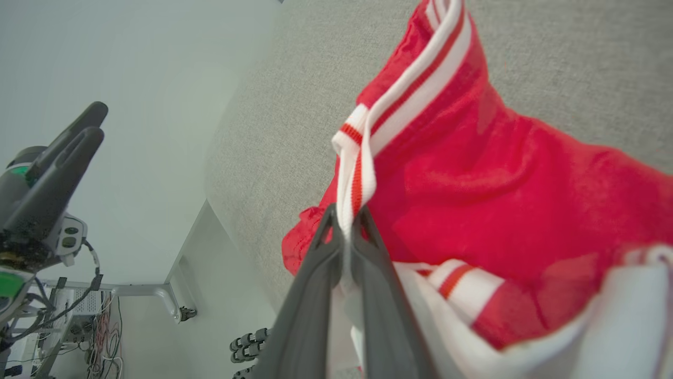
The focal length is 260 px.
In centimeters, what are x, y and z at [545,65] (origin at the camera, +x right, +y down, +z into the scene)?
(12.7, -7.5, 15.3)

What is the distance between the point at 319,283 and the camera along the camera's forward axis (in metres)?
0.07

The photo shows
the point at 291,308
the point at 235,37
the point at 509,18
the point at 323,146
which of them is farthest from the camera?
the point at 235,37

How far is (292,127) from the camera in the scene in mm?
294

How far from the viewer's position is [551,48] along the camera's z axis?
15.4 centimetres

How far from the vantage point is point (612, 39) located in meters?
0.14

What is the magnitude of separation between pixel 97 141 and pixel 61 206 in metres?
0.05

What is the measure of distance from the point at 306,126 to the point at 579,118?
219 millimetres

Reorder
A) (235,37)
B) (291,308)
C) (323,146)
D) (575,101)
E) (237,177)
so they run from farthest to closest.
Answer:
(235,37) > (237,177) > (323,146) > (575,101) > (291,308)

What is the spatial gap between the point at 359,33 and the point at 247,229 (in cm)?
25.1

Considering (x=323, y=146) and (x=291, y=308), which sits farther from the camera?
(x=323, y=146)

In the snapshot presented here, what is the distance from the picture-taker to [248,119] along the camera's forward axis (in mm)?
373

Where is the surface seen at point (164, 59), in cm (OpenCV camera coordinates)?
(-40.8, -30.8, 60.9)

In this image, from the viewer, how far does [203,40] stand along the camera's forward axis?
630mm

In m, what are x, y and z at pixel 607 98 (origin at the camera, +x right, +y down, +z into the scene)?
(0.142, -0.048, 0.130)

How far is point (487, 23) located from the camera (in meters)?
0.19

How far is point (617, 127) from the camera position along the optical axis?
124 mm

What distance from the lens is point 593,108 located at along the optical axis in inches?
5.19

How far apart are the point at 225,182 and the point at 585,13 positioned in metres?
0.39

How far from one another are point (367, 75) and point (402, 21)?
59mm

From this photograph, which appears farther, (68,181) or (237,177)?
(237,177)

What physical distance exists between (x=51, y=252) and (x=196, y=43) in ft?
2.02

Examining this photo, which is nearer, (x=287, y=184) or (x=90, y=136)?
(x=90, y=136)
